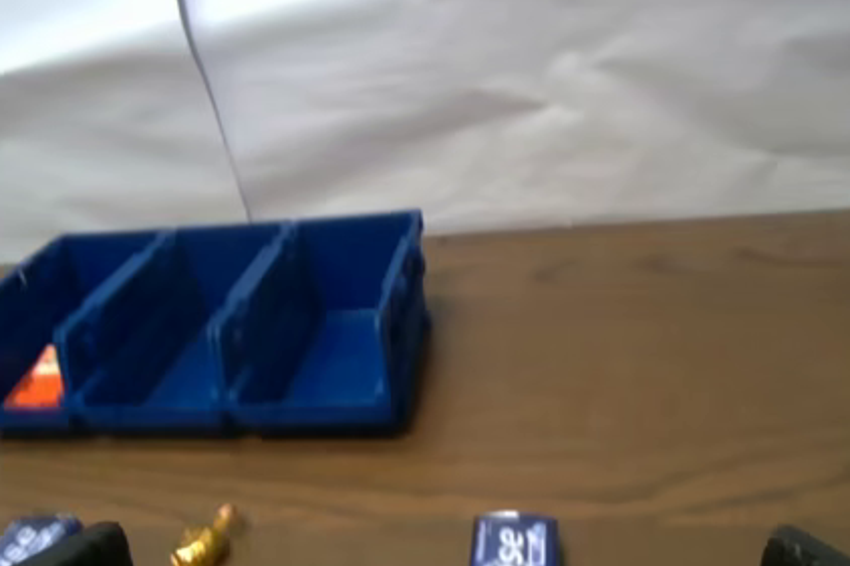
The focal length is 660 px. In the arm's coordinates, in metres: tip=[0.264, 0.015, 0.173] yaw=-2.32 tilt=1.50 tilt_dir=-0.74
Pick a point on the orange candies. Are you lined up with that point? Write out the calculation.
Orange candies: at (35, 381)
Where the gripper would land, going straight down: below the picture
Offset right in the picture ≈ -0.308 m
Offset up in the picture ≈ 0.279 m
Picture right, in the arm's axes = (cos(yaw), sin(yaw)) = (cos(-2.32), sin(-2.32)) = (-0.681, -0.732)
Picture up, in the arm's axes = (-sin(yaw), cos(yaw)) = (0.732, -0.681)
Move = offset right * picture right + offset up * picture up = -0.308 * (-0.681, -0.732) + 0.279 * (0.732, -0.681) = (0.414, 0.035) m
Goal = tip + move = (0.264, 0.015) + (0.414, 0.035) = (0.678, 0.050) m
Length of the move = sqrt(0.414^2 + 0.035^2) = 0.415 m
Lined up (within 0.02 m)? 0.415 >= 0.02, so no
